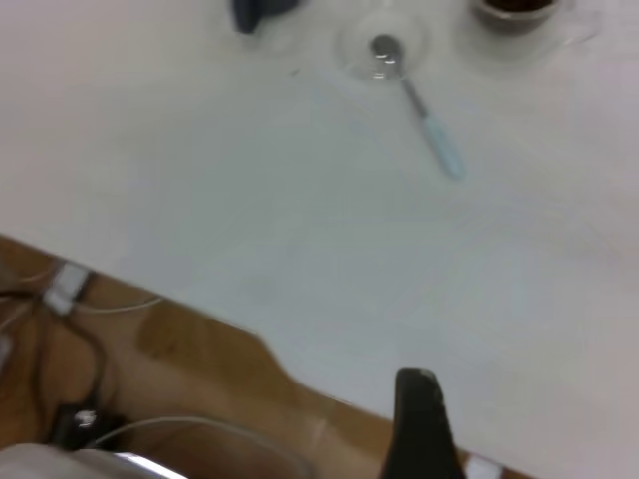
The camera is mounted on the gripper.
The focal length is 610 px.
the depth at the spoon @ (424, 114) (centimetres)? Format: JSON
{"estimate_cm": 54.5}
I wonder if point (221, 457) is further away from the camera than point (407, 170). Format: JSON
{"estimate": true}
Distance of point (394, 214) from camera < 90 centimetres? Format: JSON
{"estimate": true}
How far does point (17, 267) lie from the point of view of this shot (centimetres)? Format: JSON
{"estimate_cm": 156.9}
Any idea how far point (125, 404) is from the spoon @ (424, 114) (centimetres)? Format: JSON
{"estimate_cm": 114.4}
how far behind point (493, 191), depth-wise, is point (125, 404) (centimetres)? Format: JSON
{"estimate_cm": 91.1}
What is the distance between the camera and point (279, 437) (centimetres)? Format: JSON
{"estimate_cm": 135.9}
